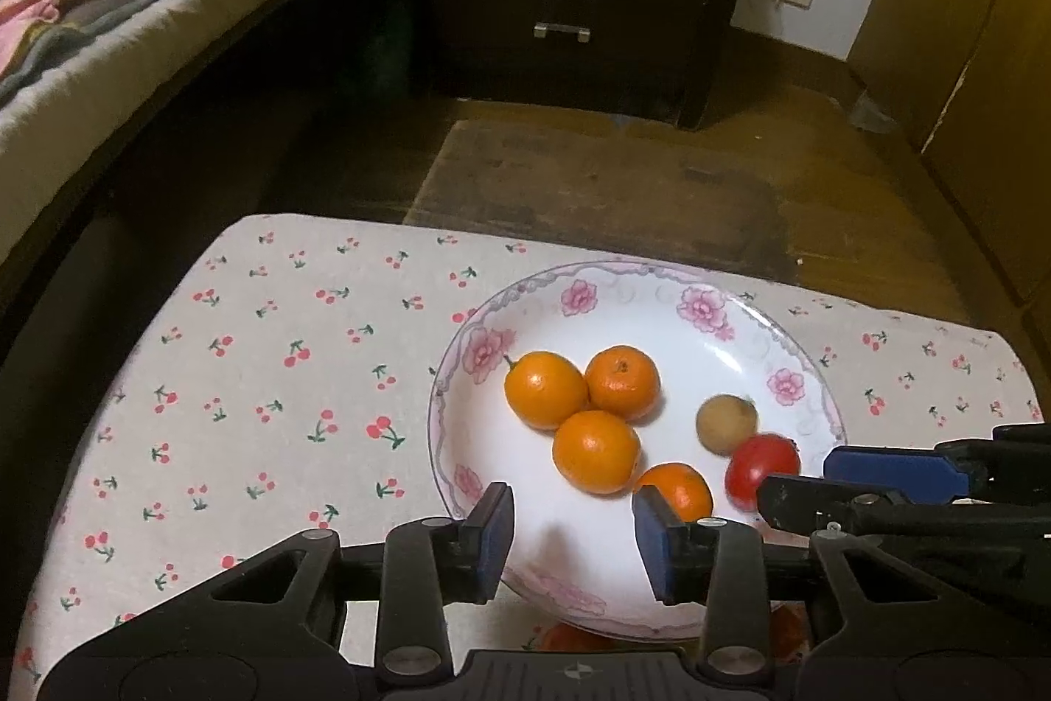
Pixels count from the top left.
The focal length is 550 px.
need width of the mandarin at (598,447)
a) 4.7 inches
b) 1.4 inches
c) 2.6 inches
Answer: b
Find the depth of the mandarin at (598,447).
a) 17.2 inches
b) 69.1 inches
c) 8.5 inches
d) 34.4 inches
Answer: c
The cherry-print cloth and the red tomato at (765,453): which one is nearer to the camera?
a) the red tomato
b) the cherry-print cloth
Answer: a
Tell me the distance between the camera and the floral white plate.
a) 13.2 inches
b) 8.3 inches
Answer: b
